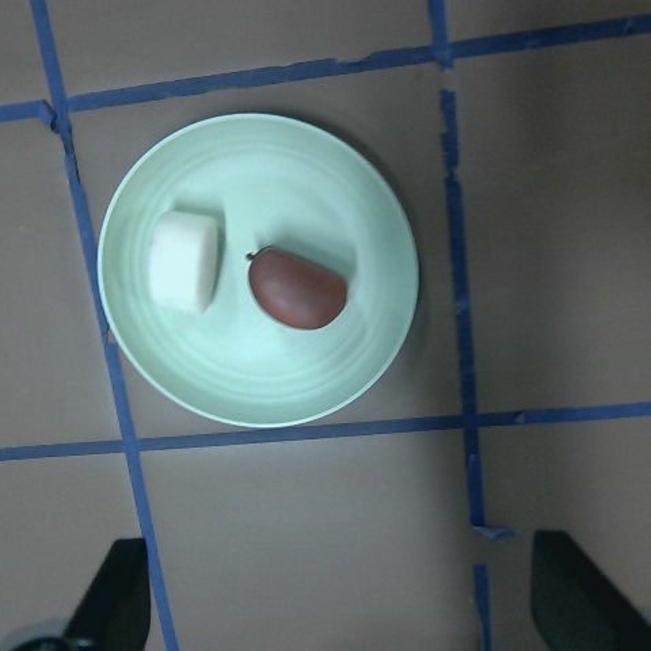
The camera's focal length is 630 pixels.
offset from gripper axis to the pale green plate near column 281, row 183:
Left: 1.7cm, up: 11.5cm
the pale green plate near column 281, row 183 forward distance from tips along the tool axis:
20.4cm
